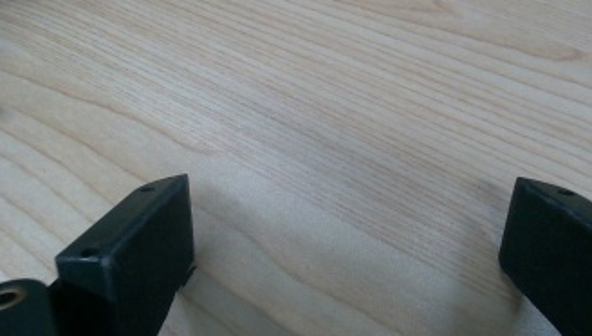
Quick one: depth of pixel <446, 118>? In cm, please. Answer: About 12.0 centimetres.
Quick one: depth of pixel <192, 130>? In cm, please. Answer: About 12.1 centimetres.
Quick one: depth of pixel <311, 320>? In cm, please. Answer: About 9.2 centimetres.
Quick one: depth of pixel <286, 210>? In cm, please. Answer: About 10.7 centimetres.
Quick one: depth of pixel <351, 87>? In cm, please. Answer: About 12.7 centimetres.
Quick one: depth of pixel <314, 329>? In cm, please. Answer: About 9.1 centimetres.
